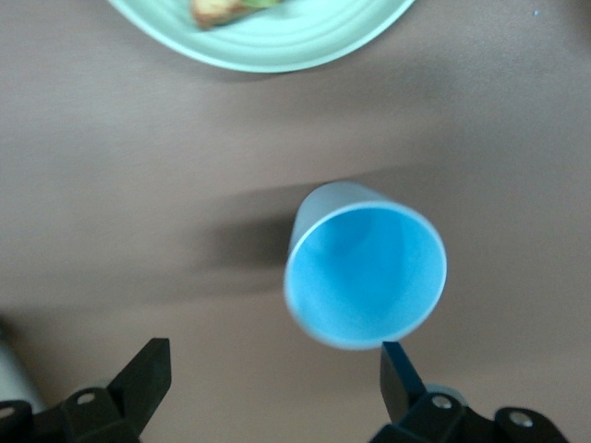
**Question:** What is the full left/right, up/down, forward/back move of the jaws toward the plate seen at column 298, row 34? (Unit: mm) Use a full sentence.
**Answer:** The gripper-frame move from the fingertips to the plate is 10 mm right, 165 mm up and 49 mm forward.

**Question:** The blue cup — how far ahead of the fingertips along the approach axis? (Unit: mm) Use a full sentence.
**Answer:** The forward offset of the blue cup from the gripper's fingertips along the gripper's pointing direction is 68 mm.

**Question:** The blue cup - up or down from the tool axis in the wrist image? Use a full sentence.
**Answer:** In the camera picture, the jaws need to travel toward the blue cup by going up.

**Question:** How far should the hand move laterally to line up with the blue cup? (Unit: mm) Use a full sentence.
**Answer:** The lateral shift required before the jaws line up with the blue cup is 54 mm right.

